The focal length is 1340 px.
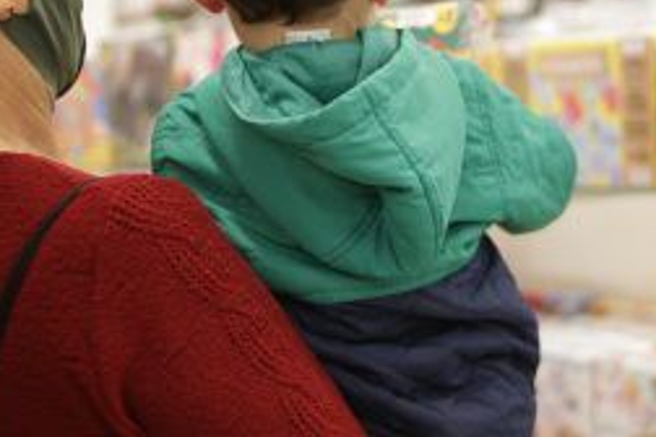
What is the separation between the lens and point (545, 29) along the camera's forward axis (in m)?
2.69

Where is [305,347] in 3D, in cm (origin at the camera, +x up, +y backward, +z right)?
(-10, -101, -2)

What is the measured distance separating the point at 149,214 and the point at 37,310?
0.33 ft

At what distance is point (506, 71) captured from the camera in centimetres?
240

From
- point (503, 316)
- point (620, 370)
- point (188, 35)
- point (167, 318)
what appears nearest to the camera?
point (167, 318)

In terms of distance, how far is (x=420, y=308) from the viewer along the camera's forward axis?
1.05 meters

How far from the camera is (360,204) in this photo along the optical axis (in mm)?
1036

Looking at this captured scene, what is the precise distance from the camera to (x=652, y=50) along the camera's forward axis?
7.06 ft

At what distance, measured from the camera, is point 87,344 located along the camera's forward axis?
36.3 inches

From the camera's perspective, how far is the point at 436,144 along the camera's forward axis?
1.02 m

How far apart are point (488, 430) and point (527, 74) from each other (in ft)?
4.59

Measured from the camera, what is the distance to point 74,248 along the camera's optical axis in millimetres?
923

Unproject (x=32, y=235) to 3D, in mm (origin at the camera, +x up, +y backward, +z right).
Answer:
(-11, -936, -201)

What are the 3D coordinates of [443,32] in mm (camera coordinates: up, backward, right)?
(224, -1608, 140)

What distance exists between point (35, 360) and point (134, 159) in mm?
2024

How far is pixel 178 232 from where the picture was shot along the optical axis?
93cm

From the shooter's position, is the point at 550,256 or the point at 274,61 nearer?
the point at 274,61

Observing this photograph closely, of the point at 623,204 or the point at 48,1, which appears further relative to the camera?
the point at 623,204

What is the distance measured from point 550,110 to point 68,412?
60.5 inches

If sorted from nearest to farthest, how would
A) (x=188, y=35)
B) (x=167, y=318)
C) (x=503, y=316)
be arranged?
(x=167, y=318), (x=503, y=316), (x=188, y=35)

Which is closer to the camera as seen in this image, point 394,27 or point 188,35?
point 394,27

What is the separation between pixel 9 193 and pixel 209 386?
0.65 ft

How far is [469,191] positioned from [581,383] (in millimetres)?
1290
